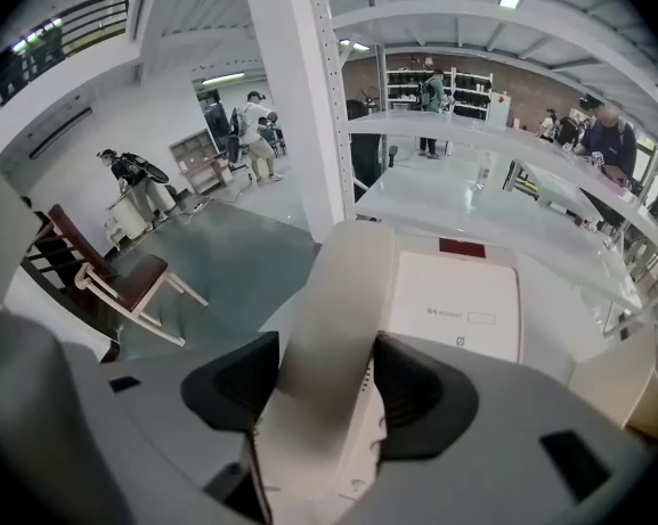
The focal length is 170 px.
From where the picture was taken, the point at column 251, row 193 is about two hundred sixty-five centimetres away.
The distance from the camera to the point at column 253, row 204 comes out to two hundred thirty-five centimetres.
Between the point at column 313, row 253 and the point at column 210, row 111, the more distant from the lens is the point at column 210, row 111.
